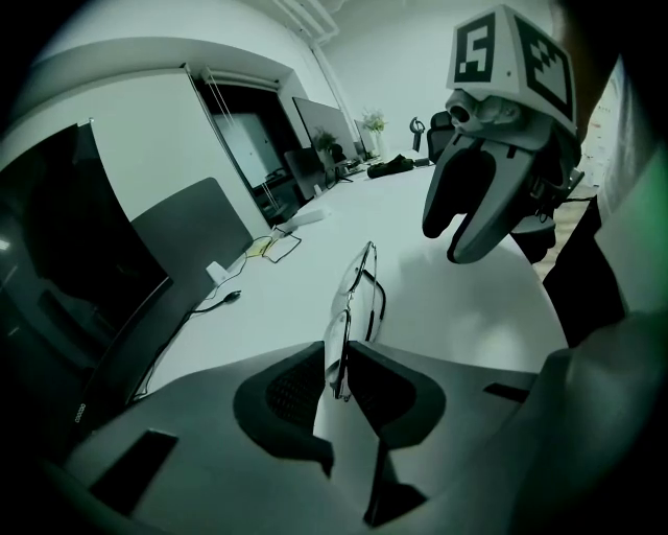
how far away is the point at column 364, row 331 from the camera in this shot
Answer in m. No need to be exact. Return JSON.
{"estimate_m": 0.15}
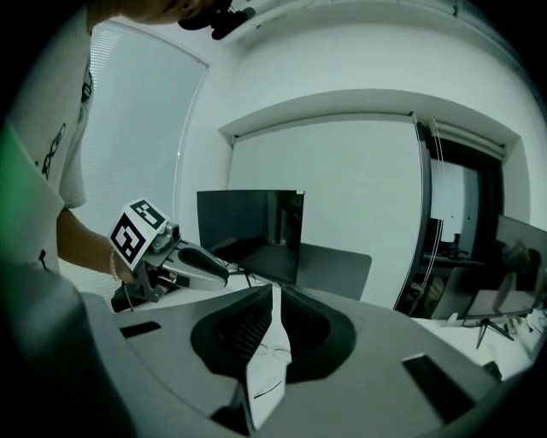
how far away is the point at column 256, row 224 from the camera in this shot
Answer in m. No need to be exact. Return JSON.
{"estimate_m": 0.53}
